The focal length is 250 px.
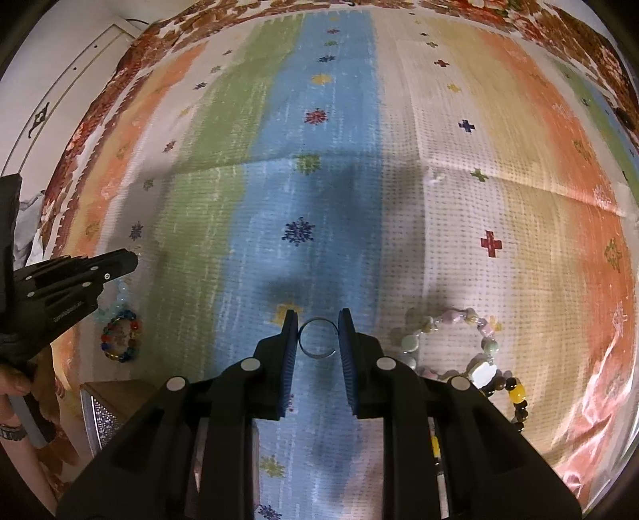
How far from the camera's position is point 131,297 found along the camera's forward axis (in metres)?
0.199

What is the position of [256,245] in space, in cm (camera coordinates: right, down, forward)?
(-4.8, -1.1, 18.3)

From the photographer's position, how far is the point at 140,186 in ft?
0.779

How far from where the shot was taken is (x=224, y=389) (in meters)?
0.064

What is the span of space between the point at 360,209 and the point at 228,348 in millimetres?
142

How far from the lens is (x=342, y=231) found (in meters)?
0.174

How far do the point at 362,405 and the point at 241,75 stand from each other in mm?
378

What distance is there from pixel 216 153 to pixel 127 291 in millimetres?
177

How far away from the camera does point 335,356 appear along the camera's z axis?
150 millimetres

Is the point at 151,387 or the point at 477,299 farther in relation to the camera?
the point at 151,387

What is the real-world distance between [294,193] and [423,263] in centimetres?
11.0

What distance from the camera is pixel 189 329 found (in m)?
0.178

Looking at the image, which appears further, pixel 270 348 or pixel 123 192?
pixel 123 192

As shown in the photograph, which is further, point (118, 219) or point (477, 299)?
point (118, 219)

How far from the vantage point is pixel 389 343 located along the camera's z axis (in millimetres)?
147

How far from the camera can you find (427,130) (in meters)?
0.182

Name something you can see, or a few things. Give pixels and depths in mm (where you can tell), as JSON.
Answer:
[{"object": "box", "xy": [104, 416]}, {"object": "striped cloth", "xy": [439, 140], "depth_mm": 177}]

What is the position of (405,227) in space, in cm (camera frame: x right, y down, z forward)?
(6.1, -2.2, 16.4)
